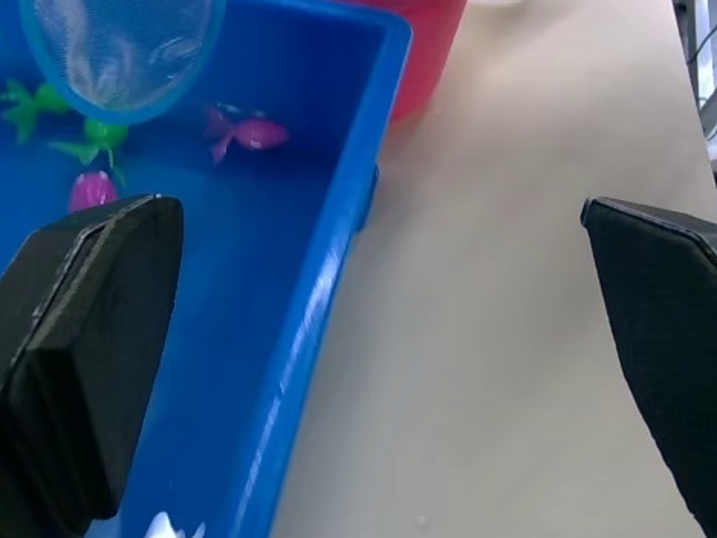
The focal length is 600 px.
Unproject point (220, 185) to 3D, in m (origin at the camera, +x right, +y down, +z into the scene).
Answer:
(-0.058, -0.035, 0.251)

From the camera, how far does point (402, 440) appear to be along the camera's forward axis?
0.211 m

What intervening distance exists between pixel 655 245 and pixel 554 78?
307 mm

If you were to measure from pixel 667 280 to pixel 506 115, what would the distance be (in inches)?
10.60

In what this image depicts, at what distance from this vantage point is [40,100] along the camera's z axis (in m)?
0.259

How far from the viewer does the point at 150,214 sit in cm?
8.2

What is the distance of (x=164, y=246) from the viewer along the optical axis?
89mm

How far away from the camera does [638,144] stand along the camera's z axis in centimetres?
32.7

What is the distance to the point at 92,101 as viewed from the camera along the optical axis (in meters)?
0.183

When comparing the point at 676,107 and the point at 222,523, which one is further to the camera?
the point at 676,107

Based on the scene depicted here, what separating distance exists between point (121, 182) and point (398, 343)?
0.131m

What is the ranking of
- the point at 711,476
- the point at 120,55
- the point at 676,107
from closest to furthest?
the point at 711,476 → the point at 120,55 → the point at 676,107

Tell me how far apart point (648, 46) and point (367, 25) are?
25.0cm

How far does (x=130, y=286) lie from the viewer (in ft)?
0.237

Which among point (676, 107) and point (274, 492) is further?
point (676, 107)

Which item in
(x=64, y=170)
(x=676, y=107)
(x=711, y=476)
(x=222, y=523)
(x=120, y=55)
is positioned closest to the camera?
(x=711, y=476)

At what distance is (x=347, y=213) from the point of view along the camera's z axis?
17.8cm

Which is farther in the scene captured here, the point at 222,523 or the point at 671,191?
the point at 671,191

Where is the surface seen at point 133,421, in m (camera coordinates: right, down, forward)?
(-0.028, 0.019, 0.074)

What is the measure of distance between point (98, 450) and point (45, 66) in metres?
0.151

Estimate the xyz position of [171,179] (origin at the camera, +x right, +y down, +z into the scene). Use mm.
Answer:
(-79, -38, 249)

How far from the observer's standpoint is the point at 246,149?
26.1 cm

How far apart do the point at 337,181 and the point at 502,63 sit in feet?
0.719
